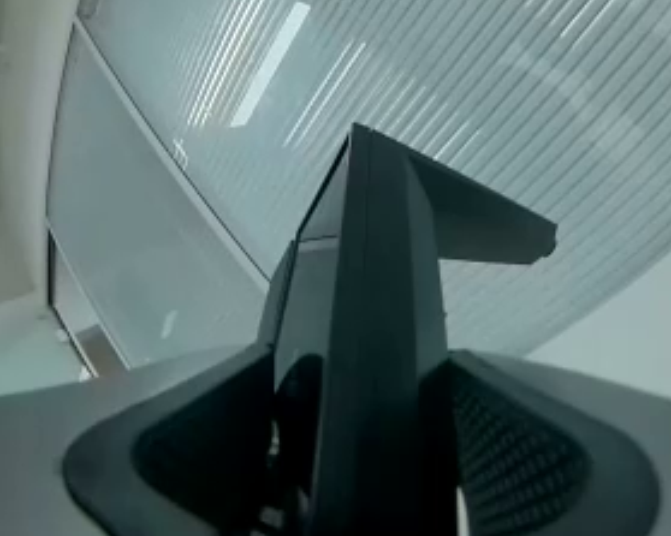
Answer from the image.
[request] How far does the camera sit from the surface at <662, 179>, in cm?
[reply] Approximately 37.1 centimeters.
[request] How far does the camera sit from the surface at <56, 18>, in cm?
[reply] Approximately 91.1 centimeters.
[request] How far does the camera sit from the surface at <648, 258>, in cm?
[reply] Approximately 41.7 centimeters.
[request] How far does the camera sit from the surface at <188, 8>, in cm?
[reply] Approximately 64.1 centimeters.
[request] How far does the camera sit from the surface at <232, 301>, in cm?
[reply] Approximately 88.2 centimeters.
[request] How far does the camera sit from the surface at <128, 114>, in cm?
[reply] Approximately 85.7 centimeters.
